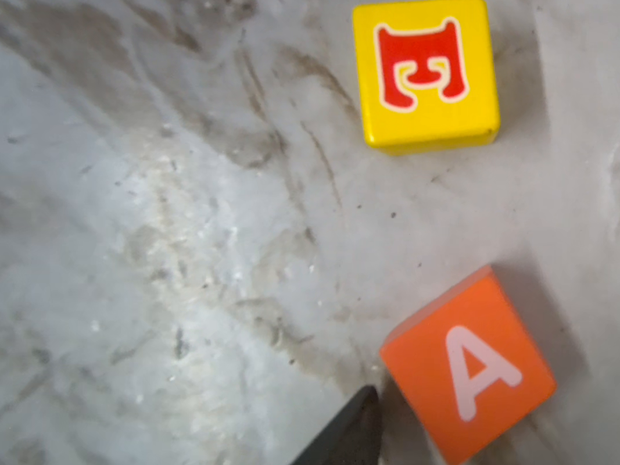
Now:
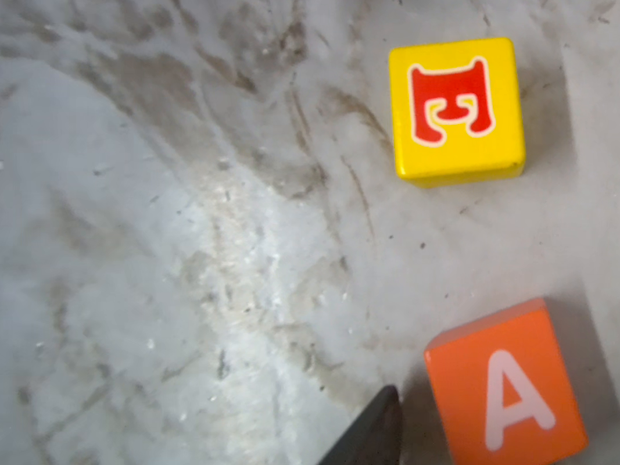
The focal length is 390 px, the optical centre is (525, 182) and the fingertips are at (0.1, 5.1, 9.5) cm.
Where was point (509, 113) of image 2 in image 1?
[483, 77]
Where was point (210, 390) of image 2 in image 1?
[168, 370]
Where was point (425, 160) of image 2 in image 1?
[395, 126]
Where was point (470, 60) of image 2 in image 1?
[441, 20]
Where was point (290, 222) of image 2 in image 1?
[247, 193]
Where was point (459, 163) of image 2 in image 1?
[431, 130]
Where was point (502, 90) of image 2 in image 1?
[475, 54]
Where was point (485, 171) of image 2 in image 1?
[459, 138]
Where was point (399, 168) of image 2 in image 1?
[368, 136]
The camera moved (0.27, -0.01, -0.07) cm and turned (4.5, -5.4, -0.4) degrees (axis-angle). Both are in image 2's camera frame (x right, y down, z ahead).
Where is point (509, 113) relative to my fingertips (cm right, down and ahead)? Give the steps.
Match in image 1: (483, 77)
Lens distortion: small
Corrected for the turn = (483, 77) rotated by (-4.5, 5.4, 0.4) degrees = (521, 110)
Parallax in x = 521 - 509 = 12 px
Pixels from centre = 521 - 525 = -4 px
Depth = (focal length · move right - pixels from centre · move ahead) / parallax = (390 · 0.27 - (-4) · (-0.07)) / 12 = (105.3 - 0.28) / 12 = 105.02 / 12 = 8.8 cm
Right of the camera = (x - centre x) · depth / focal length = (509 - 525) · 8.8 / 390 = -0.4 cm
Down from the camera = (y - centre y) · depth / focal length = (113 - 182) · 8.8 / 390 = -1.6 cm
From the fingertips = (right, down, depth) - fingertips = (-0.4, -1.6, 8.8) - (0.1, 5.1, 9.5) = (-0.5, -6.7, -0.7) cm
Between the fingers? no
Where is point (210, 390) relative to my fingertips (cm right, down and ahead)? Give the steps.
Match in image 1: (168, 370)
Lens distortion: small
Corrected for the turn = (168, 370) rotated by (-4.5, 5.4, 0.4) degrees = (217, 390)
Parallax in x = 217 - 210 = 7 px, too small to triangulate
Estimated depth ≈ 9.7 cm
Right of the camera ≈ -7.9 cm
Down from the camera ≈ 4.8 cm
From the fingertips = (right, down, depth) - fingertips = (-7.9, 4.8, 9.7) - (0.1, 5.1, 9.5) = (-8.0, -0.3, 0.2) cm
Between the fingers? no
